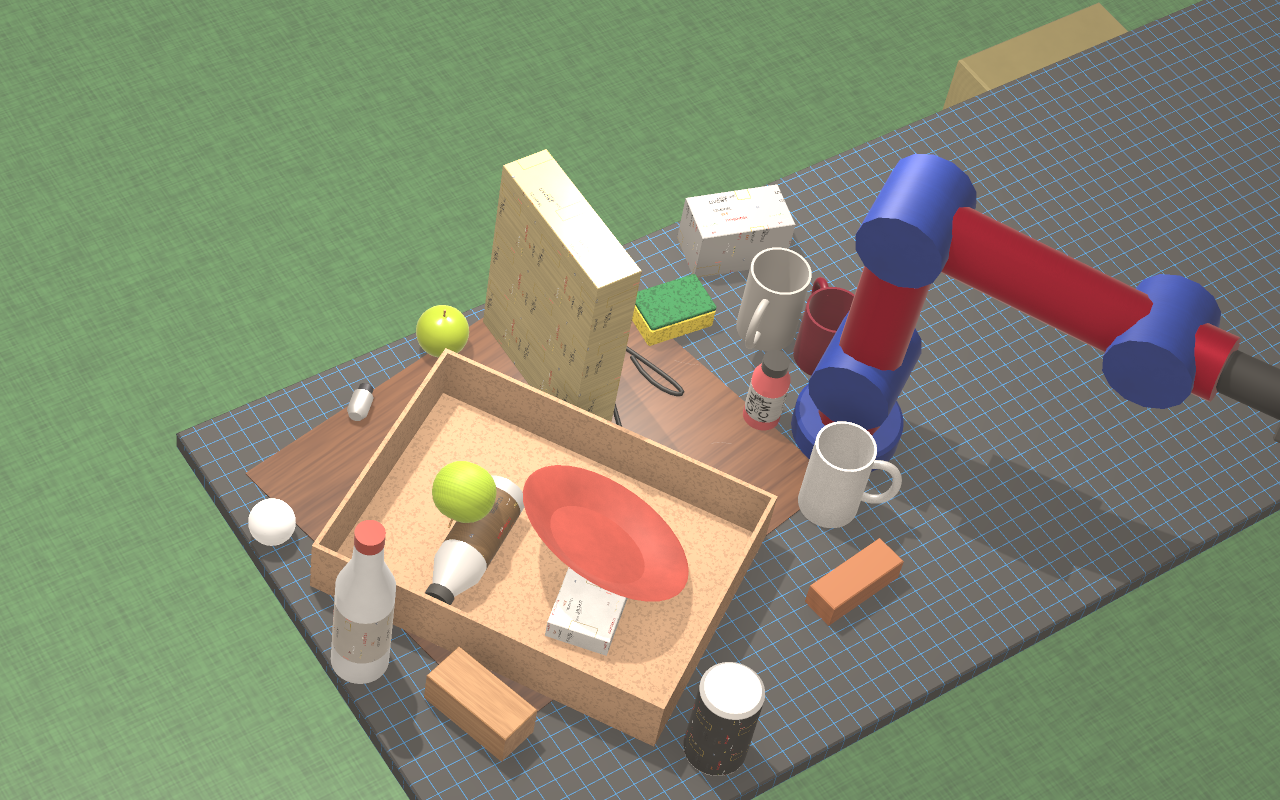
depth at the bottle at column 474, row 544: 2.7 meters
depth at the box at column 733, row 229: 3.0 meters
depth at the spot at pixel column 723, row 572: 2.7 meters
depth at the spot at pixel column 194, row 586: 3.7 meters
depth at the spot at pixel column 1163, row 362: 2.6 meters
